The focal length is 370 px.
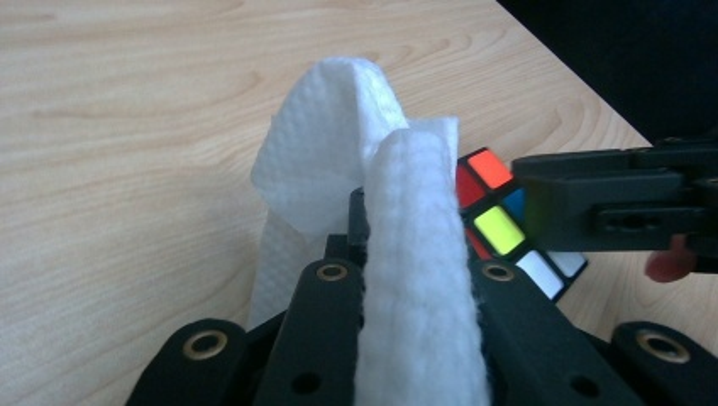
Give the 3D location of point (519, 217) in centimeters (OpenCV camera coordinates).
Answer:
(5.4, 0.5, 12.5)

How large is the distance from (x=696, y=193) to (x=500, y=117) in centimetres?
17.2

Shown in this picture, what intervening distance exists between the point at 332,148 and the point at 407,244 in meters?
0.035

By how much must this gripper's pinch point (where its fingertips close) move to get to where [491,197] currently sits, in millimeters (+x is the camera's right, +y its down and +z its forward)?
(36, -10, 13)

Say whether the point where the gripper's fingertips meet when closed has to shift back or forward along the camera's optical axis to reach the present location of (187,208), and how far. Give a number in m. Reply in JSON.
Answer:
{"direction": "forward", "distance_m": 0.030}

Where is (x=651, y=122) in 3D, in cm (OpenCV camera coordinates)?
(75.3, -20.9, 94.0)

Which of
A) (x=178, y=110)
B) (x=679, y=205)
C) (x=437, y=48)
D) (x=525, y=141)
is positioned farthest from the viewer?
(x=437, y=48)

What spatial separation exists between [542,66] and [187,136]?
0.321 metres

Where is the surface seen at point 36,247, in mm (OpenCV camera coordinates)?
(-105, 14, 119)

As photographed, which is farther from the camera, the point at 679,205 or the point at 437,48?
the point at 437,48

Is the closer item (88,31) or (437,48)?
(88,31)

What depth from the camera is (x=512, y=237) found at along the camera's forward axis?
4.68 inches

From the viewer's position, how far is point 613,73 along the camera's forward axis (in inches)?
38.14

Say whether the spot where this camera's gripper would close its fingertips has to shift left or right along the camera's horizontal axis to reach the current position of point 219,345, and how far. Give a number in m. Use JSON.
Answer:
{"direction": "left", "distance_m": 0.033}

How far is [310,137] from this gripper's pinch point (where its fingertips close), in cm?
3.9

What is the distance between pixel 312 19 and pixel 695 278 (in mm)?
311

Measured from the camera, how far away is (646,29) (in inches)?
35.21

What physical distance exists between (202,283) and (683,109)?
1.158 metres

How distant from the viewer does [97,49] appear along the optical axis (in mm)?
169

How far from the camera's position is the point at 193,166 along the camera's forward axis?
15.5 centimetres

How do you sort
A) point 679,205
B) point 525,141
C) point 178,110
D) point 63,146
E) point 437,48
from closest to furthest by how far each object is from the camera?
point 679,205, point 63,146, point 178,110, point 525,141, point 437,48

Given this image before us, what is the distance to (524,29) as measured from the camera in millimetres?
373

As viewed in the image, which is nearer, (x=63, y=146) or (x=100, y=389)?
(x=100, y=389)

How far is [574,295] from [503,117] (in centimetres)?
13.3

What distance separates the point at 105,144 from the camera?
0.146 meters

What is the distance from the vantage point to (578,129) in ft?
0.984

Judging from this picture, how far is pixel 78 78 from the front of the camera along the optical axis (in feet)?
0.517
